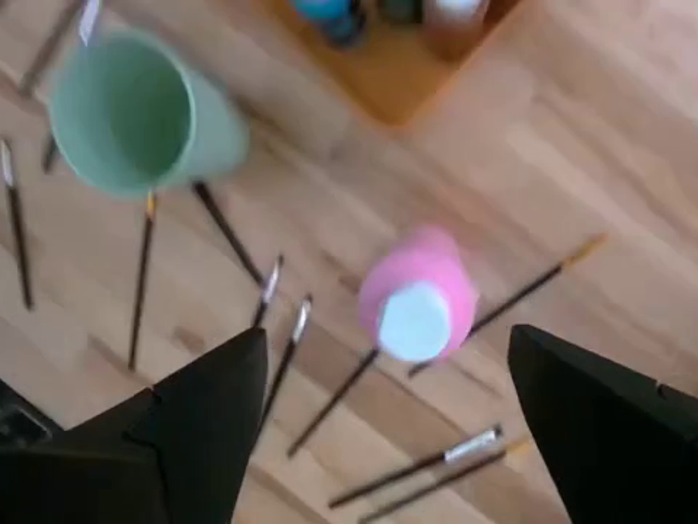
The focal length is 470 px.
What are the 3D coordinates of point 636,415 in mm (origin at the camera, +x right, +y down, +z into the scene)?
(41, 22, 66)

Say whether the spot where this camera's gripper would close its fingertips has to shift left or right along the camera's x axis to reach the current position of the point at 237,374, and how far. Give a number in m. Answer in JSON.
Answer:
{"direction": "left", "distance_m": 0.031}

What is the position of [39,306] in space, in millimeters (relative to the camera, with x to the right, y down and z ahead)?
(-259, 37, 395)

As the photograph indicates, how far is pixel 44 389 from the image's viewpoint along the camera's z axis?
40.9cm

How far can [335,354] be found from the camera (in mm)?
354

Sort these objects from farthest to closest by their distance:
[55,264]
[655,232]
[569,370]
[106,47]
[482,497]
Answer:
[55,264] > [482,497] > [655,232] > [106,47] > [569,370]

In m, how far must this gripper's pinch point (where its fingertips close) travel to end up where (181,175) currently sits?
0.18

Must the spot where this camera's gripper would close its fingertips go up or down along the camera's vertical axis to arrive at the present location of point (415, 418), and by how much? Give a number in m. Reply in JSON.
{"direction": "down", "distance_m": 0.098}

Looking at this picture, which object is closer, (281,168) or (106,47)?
(106,47)

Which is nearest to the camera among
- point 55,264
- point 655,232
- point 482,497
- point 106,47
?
point 106,47

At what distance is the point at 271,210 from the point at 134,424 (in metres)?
0.29

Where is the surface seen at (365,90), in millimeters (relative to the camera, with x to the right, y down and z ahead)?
(11, -115, 317)

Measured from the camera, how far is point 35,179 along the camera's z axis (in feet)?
1.23

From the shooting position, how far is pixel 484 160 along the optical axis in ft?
1.02

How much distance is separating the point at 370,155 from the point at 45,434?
355mm

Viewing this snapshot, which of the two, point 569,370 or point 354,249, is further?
point 354,249

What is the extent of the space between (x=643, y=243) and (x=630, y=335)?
62 millimetres

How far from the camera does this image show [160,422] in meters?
0.06

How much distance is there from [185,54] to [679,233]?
35.5 cm

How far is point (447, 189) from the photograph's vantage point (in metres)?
0.32

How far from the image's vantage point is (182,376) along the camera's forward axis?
79 millimetres

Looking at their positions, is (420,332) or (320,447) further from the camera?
(320,447)

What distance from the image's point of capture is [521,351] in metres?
0.10

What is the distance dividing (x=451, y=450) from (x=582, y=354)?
290 millimetres

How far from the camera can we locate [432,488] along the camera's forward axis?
0.36 meters

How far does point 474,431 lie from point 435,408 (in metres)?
0.03

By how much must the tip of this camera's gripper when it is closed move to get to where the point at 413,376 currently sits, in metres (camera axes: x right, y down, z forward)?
(0.036, 0.065, 0.236)
